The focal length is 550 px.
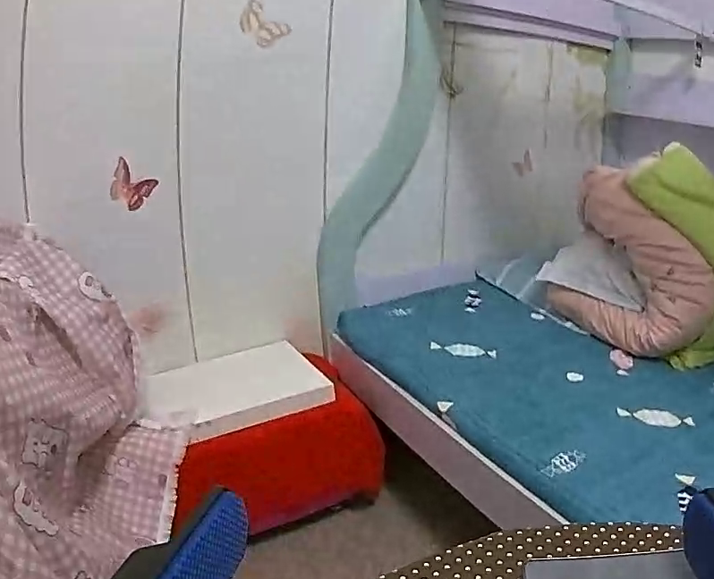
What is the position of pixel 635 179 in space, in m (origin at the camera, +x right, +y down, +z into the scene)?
(0.722, -0.308, 1.298)

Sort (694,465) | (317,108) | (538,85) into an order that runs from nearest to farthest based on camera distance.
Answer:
(694,465), (317,108), (538,85)

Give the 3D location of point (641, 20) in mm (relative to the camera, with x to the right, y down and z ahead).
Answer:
(992, -1039, 1662)

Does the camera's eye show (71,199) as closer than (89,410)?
No

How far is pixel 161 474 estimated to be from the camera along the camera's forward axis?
108.3cm

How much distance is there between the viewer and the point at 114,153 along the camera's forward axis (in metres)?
1.222

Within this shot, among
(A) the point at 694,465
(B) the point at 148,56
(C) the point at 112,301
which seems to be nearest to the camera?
(A) the point at 694,465

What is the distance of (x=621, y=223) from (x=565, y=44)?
0.787m

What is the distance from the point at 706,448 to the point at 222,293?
48.39 inches

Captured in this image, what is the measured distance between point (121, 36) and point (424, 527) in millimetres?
1457

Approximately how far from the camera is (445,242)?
1.730 metres

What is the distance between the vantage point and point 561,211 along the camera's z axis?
191.2 centimetres

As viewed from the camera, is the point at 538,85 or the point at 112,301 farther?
the point at 538,85

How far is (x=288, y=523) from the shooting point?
1373mm

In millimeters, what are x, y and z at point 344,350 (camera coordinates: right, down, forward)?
(-37, 168, 1517)

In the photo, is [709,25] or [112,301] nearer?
[112,301]

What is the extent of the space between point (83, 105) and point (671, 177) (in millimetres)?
1494

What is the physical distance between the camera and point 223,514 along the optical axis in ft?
0.345

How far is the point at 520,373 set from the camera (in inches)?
48.94

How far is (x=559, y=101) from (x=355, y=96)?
78.1 centimetres

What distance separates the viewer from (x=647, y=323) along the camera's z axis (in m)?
1.244

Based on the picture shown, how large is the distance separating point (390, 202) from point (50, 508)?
1.206m

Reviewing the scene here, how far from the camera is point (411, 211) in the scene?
5.374 feet
